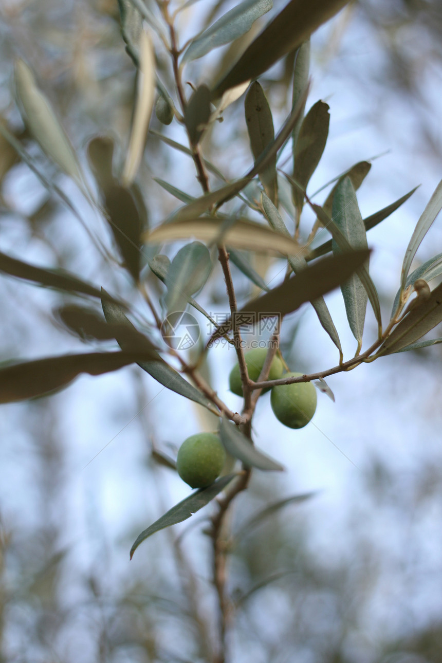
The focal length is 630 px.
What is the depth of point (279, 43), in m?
0.164
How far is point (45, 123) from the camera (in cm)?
16.3
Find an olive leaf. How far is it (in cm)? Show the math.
Location: (356, 240)
Edge pixels: (345, 177), (358, 349)
Apparent span = sqrt((358 - 345)^2 + (349 - 177)^2) = 172 px
Actual span: about 5.4 cm
Distance = focal length * actual span / apparent span = 630 * 5.4 / 172 = 19.8 cm
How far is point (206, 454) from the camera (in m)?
0.211
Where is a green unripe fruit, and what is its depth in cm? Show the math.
Location: (201, 459)
Edge pixels: (190, 486), (210, 433)
Apparent span = sqrt((210 - 190)^2 + (486 - 433)^2) = 57 px
Actual span: about 1.9 cm
Distance = focal length * actual span / apparent span = 630 * 1.9 / 57 = 21.0 cm
